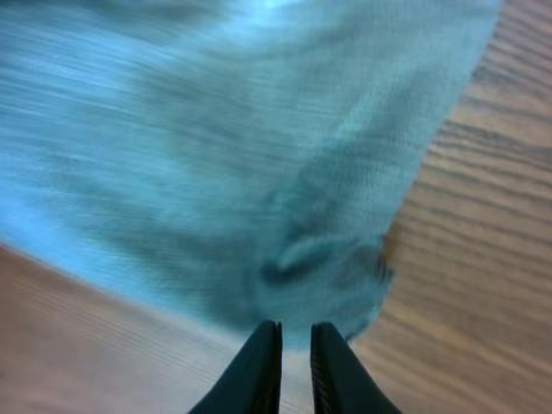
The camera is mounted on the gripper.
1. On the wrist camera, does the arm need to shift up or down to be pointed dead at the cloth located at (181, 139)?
up
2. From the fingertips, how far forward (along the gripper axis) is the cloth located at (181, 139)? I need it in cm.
11.8
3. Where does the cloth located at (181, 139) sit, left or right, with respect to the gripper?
left
